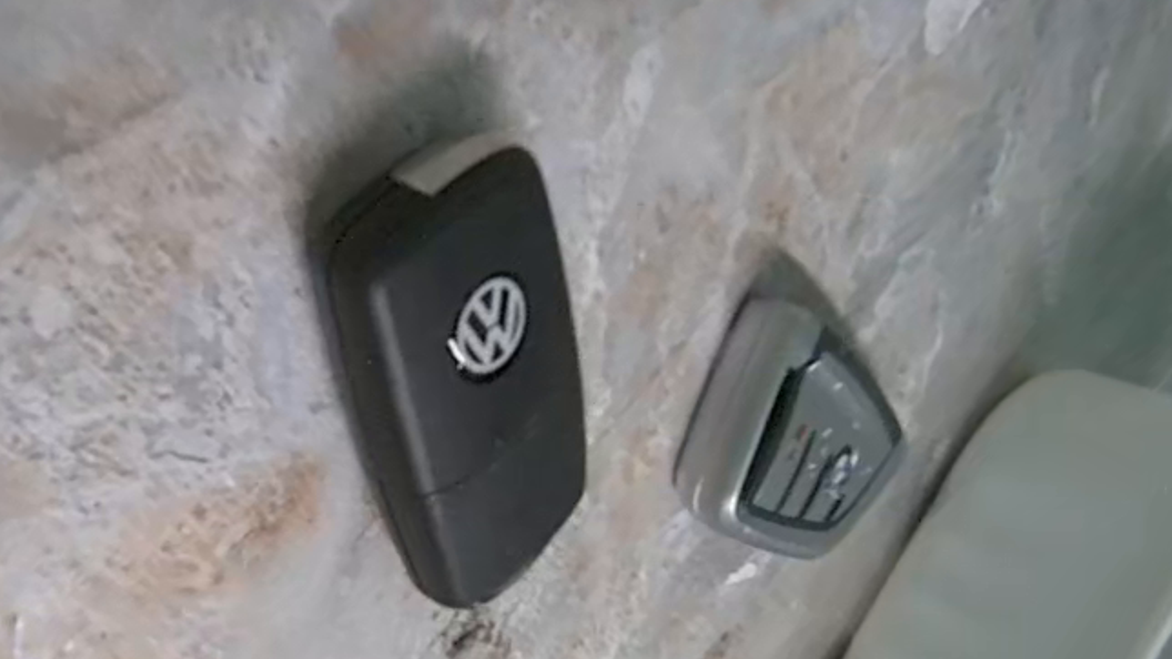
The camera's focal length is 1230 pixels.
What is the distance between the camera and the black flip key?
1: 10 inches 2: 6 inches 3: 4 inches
2
